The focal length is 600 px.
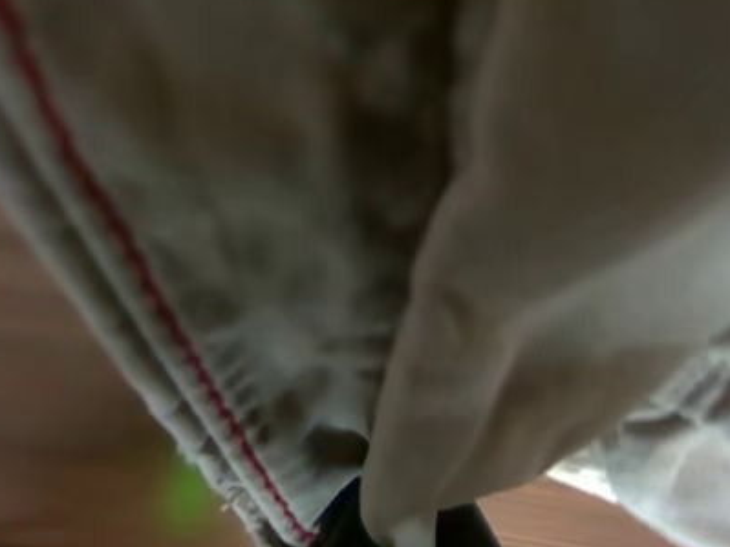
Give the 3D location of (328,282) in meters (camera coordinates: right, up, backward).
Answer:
(-0.005, -0.001, -0.084)

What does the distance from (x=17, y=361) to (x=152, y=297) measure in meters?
0.03

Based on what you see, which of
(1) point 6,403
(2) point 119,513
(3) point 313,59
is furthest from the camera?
(2) point 119,513

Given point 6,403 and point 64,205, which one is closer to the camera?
point 64,205

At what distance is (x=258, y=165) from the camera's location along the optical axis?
0.236ft

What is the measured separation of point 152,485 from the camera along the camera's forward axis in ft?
0.45

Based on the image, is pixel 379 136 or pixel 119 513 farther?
pixel 119 513

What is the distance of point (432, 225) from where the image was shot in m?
0.08

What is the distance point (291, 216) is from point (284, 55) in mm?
22

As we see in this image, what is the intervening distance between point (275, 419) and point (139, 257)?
0.04 meters

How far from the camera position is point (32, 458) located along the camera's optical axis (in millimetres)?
132

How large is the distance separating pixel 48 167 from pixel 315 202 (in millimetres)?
31

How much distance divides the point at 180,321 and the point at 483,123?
0.173 ft

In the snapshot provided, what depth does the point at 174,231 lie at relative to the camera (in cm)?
8.0

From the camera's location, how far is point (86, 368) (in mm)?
103

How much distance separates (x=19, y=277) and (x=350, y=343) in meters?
0.05

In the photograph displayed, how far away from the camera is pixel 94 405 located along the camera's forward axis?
0.11 metres

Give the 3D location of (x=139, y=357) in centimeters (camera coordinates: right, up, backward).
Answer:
(-3.5, -1.3, -9.6)

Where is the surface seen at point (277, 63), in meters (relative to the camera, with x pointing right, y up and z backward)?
(-0.009, 0.022, -0.062)

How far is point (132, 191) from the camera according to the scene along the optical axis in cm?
7.5

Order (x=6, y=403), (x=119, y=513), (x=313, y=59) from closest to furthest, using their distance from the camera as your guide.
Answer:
(x=313, y=59) < (x=6, y=403) < (x=119, y=513)

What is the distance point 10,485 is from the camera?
14.4 centimetres

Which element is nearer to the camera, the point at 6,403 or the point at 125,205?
the point at 125,205
